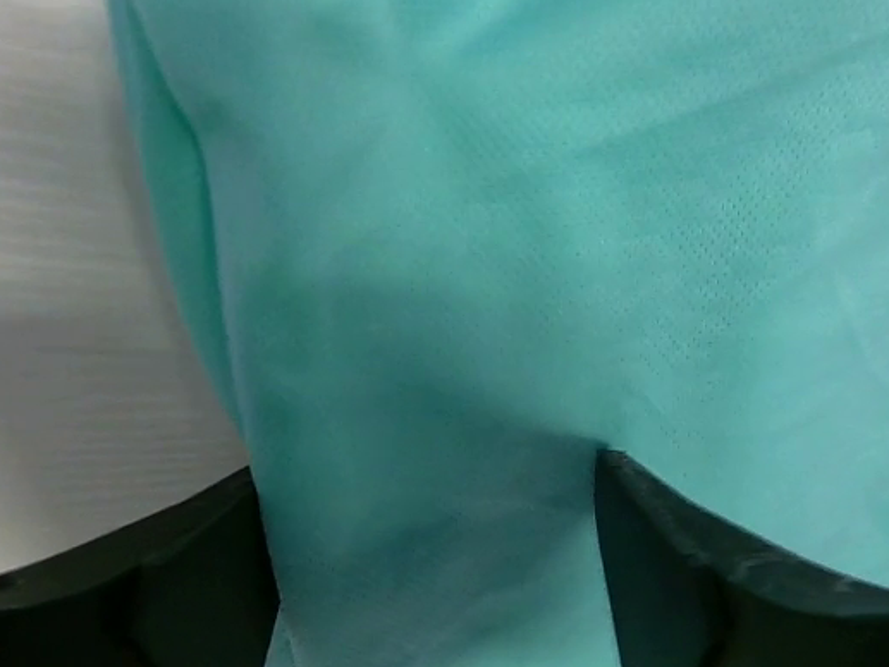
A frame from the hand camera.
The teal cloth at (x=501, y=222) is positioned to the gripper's right.
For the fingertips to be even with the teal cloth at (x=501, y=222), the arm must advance 25 millimetres.
